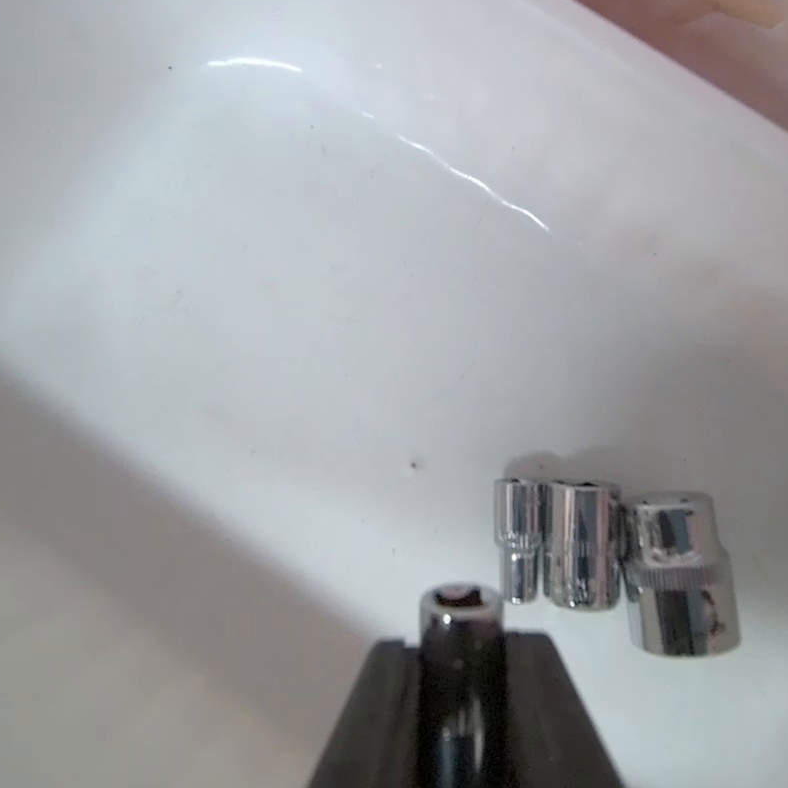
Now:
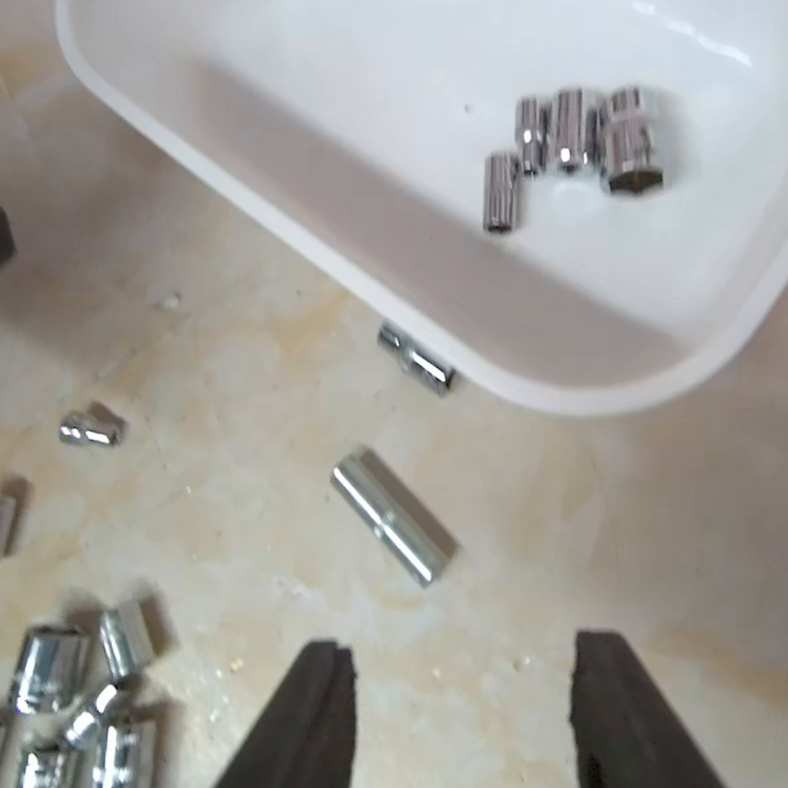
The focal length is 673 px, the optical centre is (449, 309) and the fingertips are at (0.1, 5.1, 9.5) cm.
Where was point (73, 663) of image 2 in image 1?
out of view
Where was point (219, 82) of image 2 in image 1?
out of view
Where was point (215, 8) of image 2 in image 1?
out of view
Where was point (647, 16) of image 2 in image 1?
[707, 347]
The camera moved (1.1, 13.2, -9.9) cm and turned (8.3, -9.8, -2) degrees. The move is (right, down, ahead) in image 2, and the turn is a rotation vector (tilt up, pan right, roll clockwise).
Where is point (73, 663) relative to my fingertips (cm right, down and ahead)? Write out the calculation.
In image 1: out of view, so can't triangulate
Depth ≈ 21.8 cm
Right of the camera ≈ -12.2 cm
Down from the camera ≈ 10.7 cm
Offset = (right, down, depth) − fingertips = (-12.2, 10.7, 21.8) − (0.1, 5.1, 9.5) = (-12.3, 5.6, 12.3) cm
Is that point where the fingertips would close? no
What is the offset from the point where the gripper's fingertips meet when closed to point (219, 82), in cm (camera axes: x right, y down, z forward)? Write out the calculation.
In image 1: out of view, so can't triangulate
Depth ≈ 28.0 cm
Right of the camera ≈ -9.6 cm
Down from the camera ≈ -8.8 cm
Offset = (right, down, depth) − fingertips = (-9.6, -8.8, 28.0) − (0.1, 5.1, 9.5) = (-9.7, -13.9, 18.5) cm
Is that point where the fingertips would close? no
